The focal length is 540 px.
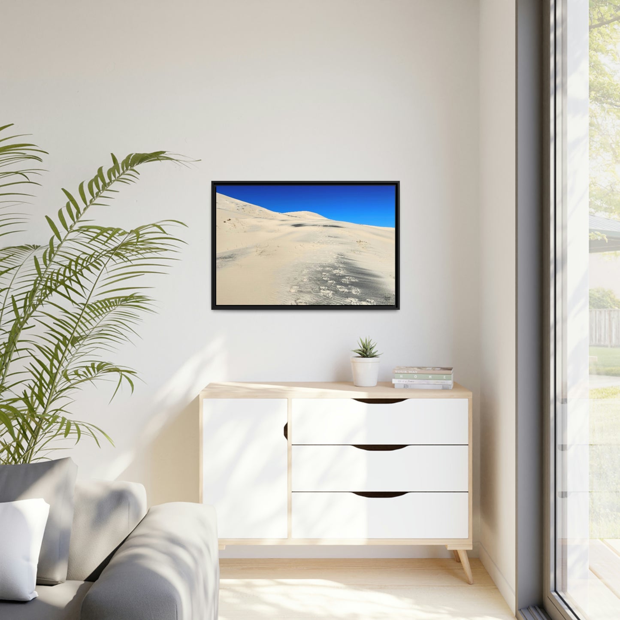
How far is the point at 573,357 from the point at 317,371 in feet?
4.03

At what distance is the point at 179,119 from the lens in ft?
8.86

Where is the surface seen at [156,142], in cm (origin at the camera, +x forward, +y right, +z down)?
(270, -77, -84)

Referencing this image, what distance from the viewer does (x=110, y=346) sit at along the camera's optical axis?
2695 millimetres

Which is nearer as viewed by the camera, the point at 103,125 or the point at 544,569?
the point at 544,569

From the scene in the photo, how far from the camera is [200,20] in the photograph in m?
2.71

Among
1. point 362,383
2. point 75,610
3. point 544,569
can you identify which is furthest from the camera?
point 362,383

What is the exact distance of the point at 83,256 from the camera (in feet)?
8.95

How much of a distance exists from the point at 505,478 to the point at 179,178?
2070 millimetres

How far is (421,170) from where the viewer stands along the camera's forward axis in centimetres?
271

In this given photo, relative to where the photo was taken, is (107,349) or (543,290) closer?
(543,290)

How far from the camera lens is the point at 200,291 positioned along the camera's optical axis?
8.88ft

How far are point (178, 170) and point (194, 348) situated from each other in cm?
89

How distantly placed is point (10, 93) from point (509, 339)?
2.67 m

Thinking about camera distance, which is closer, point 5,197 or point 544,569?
point 544,569

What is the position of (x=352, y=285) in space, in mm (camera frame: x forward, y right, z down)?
(2703, 213, -125)

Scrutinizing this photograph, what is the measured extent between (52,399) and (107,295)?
2.00ft

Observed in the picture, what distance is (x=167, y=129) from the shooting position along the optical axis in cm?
270

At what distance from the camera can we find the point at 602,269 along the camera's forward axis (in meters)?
1.69

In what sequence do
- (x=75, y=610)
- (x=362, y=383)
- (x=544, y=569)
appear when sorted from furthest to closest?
(x=362, y=383) > (x=544, y=569) > (x=75, y=610)

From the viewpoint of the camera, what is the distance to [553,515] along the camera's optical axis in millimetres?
2029

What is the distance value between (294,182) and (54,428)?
1708 millimetres

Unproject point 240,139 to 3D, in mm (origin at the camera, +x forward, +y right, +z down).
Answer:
(2701, -349, -857)
